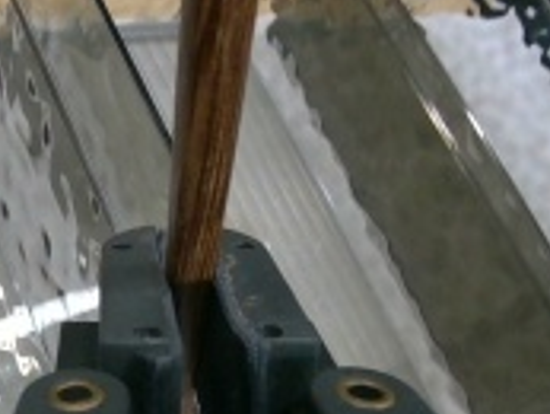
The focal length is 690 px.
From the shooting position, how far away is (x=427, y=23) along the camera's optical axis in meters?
0.527

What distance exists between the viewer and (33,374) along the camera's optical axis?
0.768ft

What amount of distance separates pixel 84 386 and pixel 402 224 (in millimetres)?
309

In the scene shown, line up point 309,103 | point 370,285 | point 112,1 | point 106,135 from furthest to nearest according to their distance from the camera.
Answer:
point 309,103 → point 370,285 → point 112,1 → point 106,135

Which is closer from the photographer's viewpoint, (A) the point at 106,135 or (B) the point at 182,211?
(B) the point at 182,211

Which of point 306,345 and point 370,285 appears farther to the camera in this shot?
point 370,285

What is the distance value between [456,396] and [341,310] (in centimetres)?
7.2

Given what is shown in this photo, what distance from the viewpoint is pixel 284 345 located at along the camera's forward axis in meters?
0.080

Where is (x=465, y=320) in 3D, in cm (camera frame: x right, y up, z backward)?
(8.7, -5.4, -35.1)

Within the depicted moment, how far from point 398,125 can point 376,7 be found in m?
0.060

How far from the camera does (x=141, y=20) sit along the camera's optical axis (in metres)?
0.356

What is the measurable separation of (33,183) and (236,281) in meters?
0.151

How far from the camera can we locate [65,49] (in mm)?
253

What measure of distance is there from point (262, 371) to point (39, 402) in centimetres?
2.5

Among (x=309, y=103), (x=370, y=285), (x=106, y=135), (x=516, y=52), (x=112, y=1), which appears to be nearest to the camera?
(x=106, y=135)

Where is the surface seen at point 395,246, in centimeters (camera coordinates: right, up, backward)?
(5.9, -2.1, -37.3)

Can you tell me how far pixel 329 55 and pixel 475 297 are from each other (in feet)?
0.470

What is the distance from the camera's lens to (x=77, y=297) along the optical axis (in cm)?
21.6

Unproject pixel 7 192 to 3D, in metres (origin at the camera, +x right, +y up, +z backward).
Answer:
(-0.096, 0.005, -0.237)

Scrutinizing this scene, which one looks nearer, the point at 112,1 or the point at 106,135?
the point at 106,135

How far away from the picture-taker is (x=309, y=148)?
38.8 cm

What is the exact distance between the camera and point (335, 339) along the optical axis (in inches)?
13.16

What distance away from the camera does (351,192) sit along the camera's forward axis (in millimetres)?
382
